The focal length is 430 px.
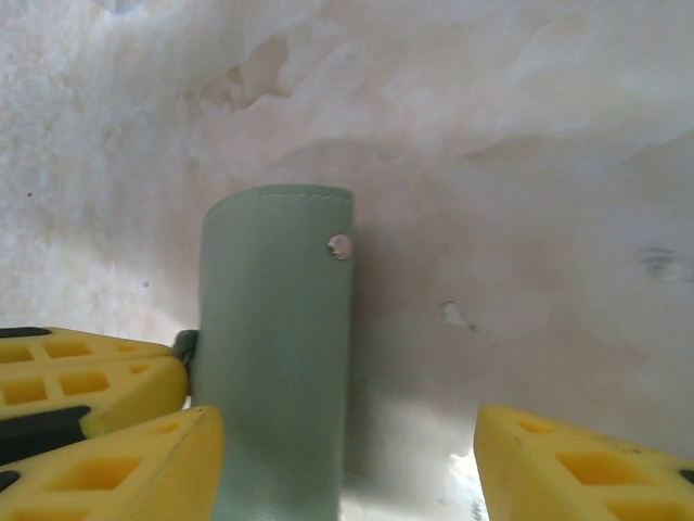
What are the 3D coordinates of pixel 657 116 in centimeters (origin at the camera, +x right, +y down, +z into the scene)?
(6.8, -3.2, 9.2)

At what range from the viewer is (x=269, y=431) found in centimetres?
10.8

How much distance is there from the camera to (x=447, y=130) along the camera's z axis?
0.403 feet

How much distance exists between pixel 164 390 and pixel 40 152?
0.337m

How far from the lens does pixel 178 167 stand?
0.215m

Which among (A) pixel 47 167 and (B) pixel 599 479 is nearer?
(B) pixel 599 479

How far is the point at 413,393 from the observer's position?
0.127m

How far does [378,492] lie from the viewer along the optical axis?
0.134 m

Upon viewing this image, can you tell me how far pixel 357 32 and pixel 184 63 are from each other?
4.41 inches

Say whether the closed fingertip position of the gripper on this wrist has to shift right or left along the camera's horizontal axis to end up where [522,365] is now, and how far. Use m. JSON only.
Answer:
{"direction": "right", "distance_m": 0.044}

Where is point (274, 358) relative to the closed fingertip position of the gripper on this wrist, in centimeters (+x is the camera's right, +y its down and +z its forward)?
(-1.9, -1.1, 1.6)

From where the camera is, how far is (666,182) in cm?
9.1

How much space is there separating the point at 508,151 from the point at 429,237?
31 millimetres

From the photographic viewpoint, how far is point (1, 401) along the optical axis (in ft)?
0.297

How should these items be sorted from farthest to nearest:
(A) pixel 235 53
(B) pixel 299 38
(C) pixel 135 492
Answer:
1. (A) pixel 235 53
2. (B) pixel 299 38
3. (C) pixel 135 492

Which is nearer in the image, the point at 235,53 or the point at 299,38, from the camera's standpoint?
the point at 299,38

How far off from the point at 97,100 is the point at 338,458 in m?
0.283

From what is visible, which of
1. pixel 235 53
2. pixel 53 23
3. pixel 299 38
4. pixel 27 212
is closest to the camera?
pixel 299 38

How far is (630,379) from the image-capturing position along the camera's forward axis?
0.094m

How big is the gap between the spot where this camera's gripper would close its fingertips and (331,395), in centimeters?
2.1

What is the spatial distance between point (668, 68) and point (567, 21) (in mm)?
26

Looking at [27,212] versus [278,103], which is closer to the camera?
[278,103]

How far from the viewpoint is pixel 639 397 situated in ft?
0.303

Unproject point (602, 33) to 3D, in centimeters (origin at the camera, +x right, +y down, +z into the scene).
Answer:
(6.0, -5.4, 9.9)

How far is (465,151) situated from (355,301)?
0.058 m

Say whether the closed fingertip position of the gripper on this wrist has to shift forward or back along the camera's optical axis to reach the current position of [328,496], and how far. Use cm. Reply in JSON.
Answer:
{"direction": "forward", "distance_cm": 2.0}

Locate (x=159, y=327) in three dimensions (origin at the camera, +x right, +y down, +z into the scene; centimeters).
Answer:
(-9.8, 3.2, 22.2)
